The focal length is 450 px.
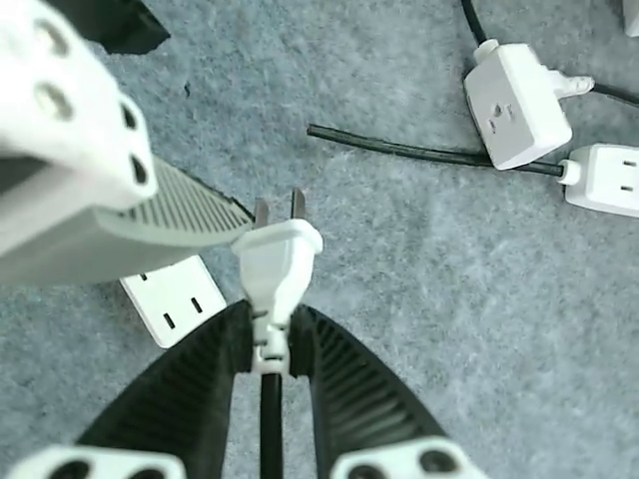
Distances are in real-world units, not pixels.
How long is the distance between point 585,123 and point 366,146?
13.1cm

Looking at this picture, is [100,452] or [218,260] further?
[218,260]

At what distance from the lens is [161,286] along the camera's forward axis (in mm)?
191

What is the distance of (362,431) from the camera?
8.4 centimetres

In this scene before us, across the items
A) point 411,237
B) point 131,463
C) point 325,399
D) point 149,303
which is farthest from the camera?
point 411,237

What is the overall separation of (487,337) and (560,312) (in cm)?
4.4

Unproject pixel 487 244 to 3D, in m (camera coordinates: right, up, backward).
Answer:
(0.092, -0.005, -0.238)

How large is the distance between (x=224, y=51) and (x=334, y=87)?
0.058 m

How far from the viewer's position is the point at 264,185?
223mm

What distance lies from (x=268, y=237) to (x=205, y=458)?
0.190ft

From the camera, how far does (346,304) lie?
0.732ft

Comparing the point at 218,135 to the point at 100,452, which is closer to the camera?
the point at 100,452

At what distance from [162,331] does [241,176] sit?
0.081 metres

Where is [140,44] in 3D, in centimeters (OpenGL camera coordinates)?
(-4.3, 4.7, -11.2)

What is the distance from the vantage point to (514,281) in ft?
0.784

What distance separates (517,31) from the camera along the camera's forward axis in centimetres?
25.9

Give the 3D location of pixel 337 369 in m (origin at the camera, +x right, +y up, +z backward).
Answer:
(0.006, -0.030, -0.101)

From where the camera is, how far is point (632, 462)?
0.240 metres

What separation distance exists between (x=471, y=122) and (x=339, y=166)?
7.9cm

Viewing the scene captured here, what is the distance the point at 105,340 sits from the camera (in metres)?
0.205

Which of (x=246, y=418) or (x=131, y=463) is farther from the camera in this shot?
(x=246, y=418)

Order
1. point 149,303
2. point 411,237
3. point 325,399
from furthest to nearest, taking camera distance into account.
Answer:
point 411,237
point 149,303
point 325,399

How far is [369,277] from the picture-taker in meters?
0.227
